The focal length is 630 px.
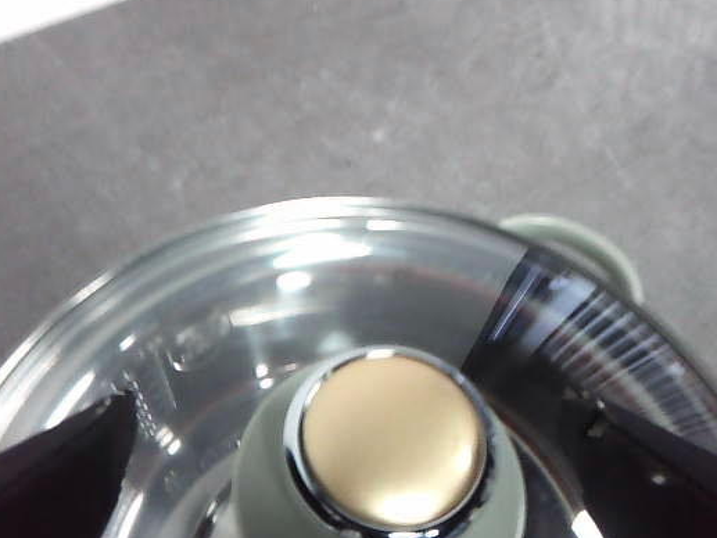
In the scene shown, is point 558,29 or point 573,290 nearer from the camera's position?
point 573,290

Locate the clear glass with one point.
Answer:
[203,336]

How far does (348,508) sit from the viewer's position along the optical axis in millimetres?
127

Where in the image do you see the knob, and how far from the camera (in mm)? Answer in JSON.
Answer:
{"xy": [382, 479], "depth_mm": 130}

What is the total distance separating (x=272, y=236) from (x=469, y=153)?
10.88 inches

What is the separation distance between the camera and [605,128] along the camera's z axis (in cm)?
49.9

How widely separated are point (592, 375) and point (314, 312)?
105 mm

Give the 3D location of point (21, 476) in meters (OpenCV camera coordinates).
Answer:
(-0.049, 0.030, 0.091)

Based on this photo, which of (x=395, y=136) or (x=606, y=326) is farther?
(x=395, y=136)

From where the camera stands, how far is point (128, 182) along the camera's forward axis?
1.422ft

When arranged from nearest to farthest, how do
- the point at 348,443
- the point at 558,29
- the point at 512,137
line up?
the point at 348,443
the point at 512,137
the point at 558,29

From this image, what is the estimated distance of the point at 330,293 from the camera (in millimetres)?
238

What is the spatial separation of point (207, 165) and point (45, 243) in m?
0.12

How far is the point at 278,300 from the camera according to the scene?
22.9cm

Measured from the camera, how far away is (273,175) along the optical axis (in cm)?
44.6

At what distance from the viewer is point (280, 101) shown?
19.50 inches

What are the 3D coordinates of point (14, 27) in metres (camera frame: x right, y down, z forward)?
(-0.286, -0.202, 0.527)

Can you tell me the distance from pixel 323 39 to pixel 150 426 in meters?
0.42

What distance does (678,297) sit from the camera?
0.40 meters
